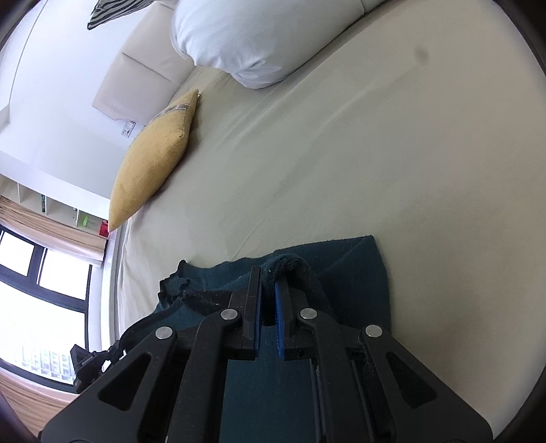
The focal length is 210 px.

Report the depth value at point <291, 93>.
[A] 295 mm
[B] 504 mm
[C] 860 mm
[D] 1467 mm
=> A
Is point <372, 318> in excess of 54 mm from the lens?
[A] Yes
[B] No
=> A
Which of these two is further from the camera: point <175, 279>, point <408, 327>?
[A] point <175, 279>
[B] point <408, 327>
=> A
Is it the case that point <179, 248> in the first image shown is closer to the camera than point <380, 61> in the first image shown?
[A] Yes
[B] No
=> B
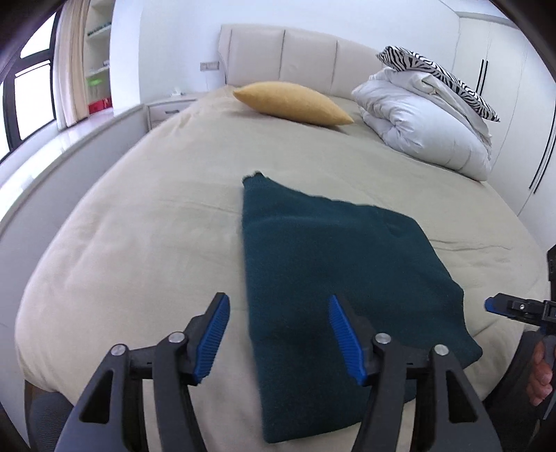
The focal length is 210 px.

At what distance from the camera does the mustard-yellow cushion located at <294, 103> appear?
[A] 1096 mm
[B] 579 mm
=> B
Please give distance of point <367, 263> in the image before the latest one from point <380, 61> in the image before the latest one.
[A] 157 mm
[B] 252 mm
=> B
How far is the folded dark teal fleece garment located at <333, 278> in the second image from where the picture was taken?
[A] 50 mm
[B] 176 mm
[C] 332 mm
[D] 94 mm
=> B
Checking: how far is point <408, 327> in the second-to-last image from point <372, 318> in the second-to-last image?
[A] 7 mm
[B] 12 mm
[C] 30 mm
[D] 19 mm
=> C
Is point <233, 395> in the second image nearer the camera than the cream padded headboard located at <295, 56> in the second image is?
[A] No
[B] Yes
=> B
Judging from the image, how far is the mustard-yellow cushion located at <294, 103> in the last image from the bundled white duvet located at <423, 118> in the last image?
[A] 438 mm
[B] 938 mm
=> A
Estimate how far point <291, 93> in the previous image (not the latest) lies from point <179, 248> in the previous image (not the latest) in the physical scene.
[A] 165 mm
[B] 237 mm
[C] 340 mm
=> C
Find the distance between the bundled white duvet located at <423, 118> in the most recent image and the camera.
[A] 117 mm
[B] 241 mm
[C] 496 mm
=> C
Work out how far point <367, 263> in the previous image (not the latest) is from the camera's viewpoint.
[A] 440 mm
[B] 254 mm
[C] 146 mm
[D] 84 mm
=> C
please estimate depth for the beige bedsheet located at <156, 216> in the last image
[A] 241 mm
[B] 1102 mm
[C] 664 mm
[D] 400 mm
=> A
